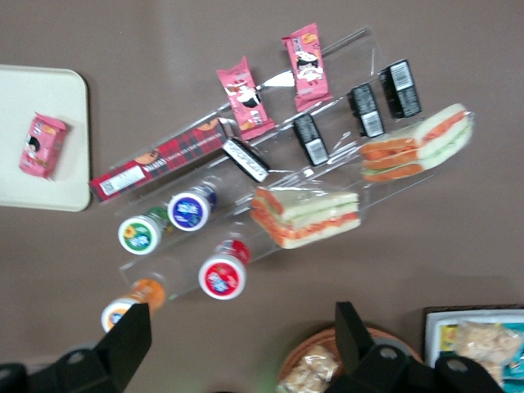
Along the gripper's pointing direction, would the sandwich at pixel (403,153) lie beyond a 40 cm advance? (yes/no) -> No
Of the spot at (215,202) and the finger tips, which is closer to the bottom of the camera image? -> The finger tips
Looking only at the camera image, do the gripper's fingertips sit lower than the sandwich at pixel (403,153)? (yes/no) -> Yes
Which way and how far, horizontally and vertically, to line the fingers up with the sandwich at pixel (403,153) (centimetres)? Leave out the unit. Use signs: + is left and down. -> [-15.8, -7.6]
